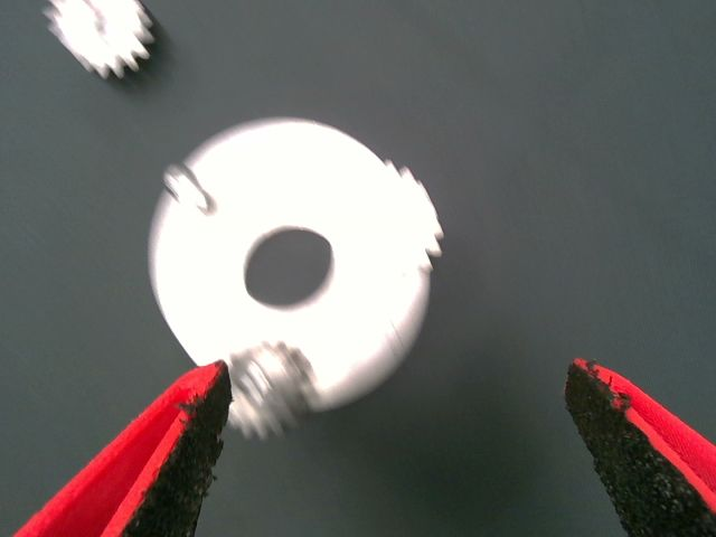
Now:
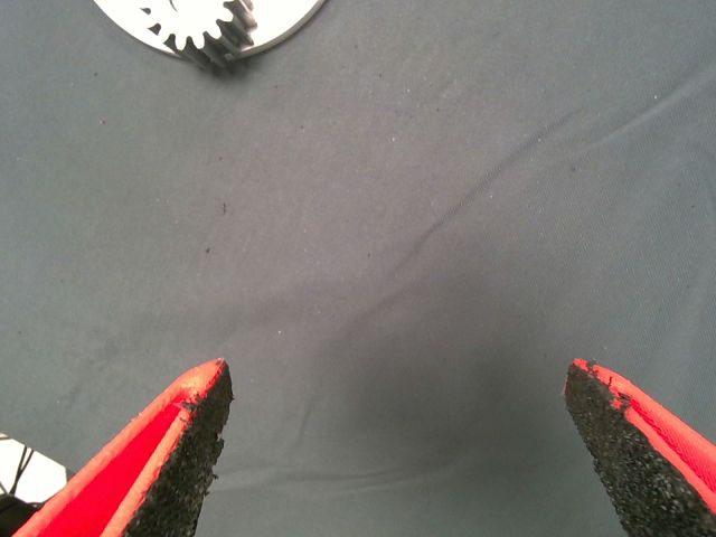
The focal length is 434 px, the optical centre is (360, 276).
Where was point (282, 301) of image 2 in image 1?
out of view
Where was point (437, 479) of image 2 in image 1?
out of view
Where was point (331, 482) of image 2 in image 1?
out of view
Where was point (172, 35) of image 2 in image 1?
hidden
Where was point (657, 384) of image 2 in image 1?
out of view
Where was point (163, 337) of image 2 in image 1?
out of view
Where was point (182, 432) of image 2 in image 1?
on the gripper
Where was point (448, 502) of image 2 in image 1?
out of view
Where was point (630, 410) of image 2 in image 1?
on the gripper
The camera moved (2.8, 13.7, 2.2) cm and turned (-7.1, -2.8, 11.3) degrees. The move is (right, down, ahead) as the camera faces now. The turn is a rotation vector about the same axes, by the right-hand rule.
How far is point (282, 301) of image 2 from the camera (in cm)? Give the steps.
In image 1: out of view, so can't triangulate
Estimated depth: about 21.9 cm
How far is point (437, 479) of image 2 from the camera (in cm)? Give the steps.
In image 1: out of view, so can't triangulate
Estimated depth: about 22.5 cm
